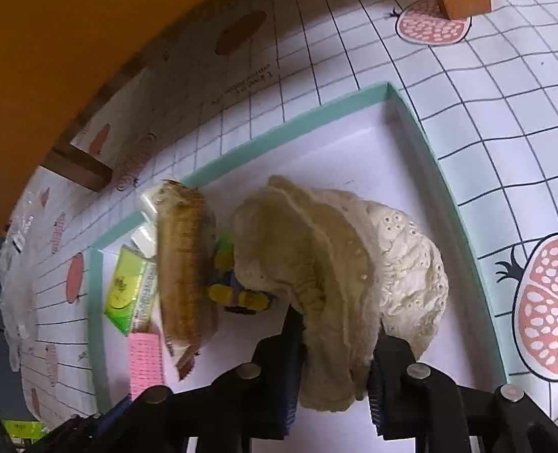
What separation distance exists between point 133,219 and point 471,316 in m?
0.248

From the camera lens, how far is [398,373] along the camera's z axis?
7.4 cm

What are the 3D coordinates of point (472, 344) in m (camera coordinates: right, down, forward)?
(0.086, 0.054, 0.112)

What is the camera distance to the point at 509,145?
0.420ft

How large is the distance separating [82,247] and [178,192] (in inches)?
11.17

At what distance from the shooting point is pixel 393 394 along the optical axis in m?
0.067

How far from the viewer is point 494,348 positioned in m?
0.092

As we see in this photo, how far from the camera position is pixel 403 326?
9.6cm

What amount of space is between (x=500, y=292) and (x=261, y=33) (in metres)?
0.311

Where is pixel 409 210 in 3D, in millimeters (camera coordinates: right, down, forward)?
(66, -8, 148)

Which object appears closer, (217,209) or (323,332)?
(323,332)

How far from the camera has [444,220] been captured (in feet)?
0.437

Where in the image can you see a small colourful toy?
(237,288)

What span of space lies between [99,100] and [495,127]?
0.986 ft

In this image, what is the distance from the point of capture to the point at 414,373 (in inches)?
2.76

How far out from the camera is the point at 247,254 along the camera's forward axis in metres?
0.115

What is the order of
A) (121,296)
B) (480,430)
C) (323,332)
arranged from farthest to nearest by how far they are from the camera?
(121,296) > (323,332) > (480,430)

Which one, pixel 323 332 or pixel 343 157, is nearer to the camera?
pixel 323 332

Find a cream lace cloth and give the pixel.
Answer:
(353, 258)
